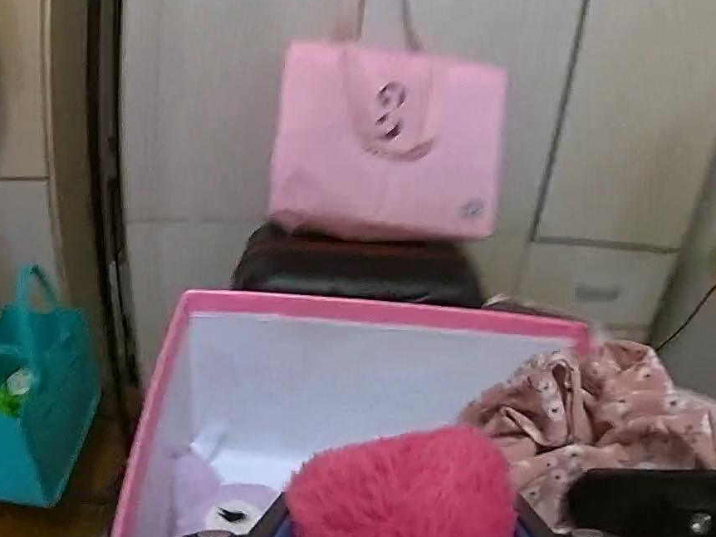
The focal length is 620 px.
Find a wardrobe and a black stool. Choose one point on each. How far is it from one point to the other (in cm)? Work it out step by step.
Wardrobe: at (555, 16), depth ≈ 84.8 cm
Black stool: at (360, 265), depth ≈ 85.7 cm
Gap in the image plane ≈ 51.1 cm
Depth gap = 85.7 - 84.8 = 0.9 cm
Straight-line distance = √(gap in the image plane² + depth gap²) = √(51.1² + 0.9²) = 51.1 cm
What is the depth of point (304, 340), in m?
0.303
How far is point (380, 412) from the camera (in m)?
0.336
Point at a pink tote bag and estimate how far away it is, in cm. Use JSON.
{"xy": [389, 149], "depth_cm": 82.0}
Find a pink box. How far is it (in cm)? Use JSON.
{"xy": [372, 311], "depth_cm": 30.0}
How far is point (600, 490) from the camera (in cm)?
13.7
